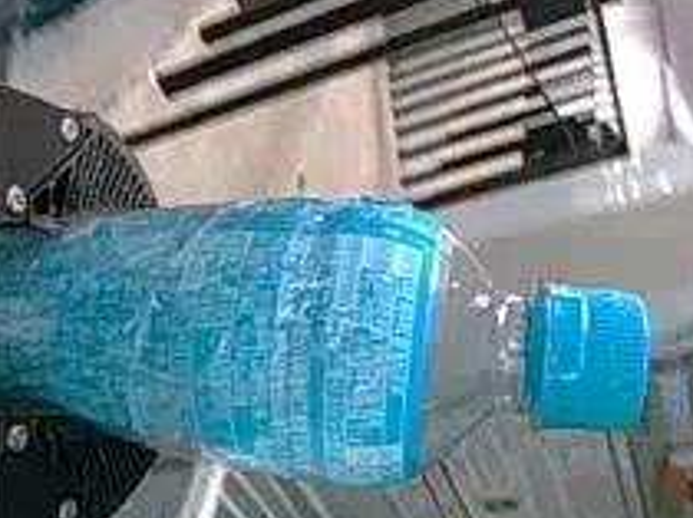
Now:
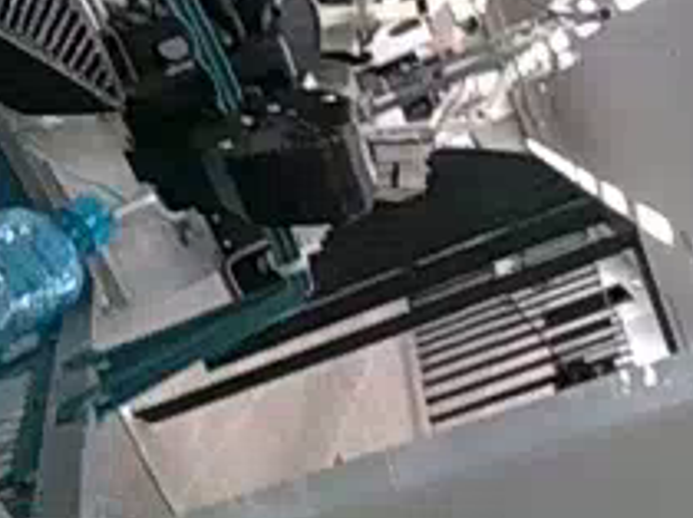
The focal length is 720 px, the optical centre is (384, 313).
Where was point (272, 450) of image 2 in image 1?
[239, 175]
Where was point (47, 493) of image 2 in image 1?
hidden
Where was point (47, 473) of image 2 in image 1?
hidden
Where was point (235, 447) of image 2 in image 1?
[203, 174]
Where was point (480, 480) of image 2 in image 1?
hidden
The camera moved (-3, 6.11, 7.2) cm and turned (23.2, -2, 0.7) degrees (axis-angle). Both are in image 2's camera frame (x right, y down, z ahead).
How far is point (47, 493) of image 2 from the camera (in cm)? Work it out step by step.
Match in image 1: hidden, so can't triangulate
Depth by eye ≈ 28.9 cm
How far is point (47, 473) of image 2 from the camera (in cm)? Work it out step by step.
Match in image 1: hidden, so can't triangulate
Depth by eye ≈ 29.8 cm
